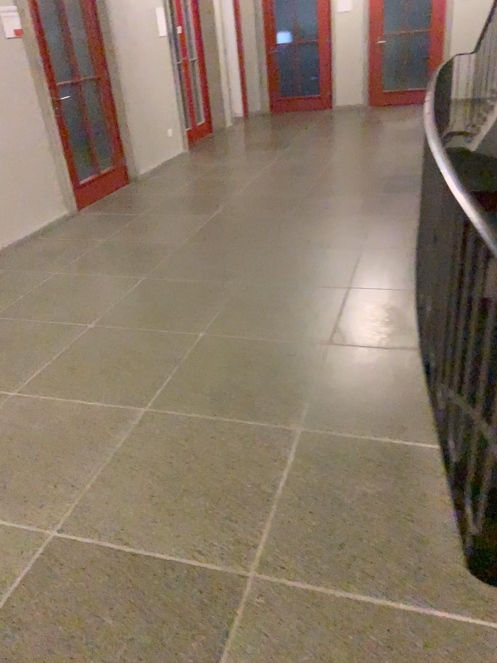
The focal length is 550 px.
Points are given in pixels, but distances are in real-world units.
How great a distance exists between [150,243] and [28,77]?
1.66 metres

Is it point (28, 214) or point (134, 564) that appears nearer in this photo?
point (134, 564)

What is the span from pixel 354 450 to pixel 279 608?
69 cm

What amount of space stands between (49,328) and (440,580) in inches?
96.2

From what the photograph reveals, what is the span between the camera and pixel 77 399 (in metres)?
2.52

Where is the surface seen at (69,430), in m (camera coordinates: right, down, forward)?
(-0.75, 0.44, 2.32)

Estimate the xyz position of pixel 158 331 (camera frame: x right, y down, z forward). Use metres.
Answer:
(-0.49, 0.04, 3.03)

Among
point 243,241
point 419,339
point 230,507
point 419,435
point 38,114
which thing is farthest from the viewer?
point 38,114

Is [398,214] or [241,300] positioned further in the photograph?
[398,214]

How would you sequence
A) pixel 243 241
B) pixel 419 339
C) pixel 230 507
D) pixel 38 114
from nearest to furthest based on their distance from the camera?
pixel 230 507 < pixel 419 339 < pixel 243 241 < pixel 38 114

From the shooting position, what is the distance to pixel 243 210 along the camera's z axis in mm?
4812

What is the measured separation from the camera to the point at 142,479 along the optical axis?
2010 mm

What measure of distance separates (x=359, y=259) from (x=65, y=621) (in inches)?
109

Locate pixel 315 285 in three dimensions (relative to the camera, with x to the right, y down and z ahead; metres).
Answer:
(0.42, -0.24, 3.36)

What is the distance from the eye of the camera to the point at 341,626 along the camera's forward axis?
1.46 m

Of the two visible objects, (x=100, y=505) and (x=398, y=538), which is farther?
(x=100, y=505)

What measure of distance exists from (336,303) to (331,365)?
0.64 metres

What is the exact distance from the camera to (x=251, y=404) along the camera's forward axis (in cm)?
237

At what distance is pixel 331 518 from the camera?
1.78m

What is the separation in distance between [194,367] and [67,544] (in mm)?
1064

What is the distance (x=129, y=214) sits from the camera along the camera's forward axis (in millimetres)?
4988

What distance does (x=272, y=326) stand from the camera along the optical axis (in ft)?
9.69

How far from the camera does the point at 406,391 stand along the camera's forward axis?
2.34 meters
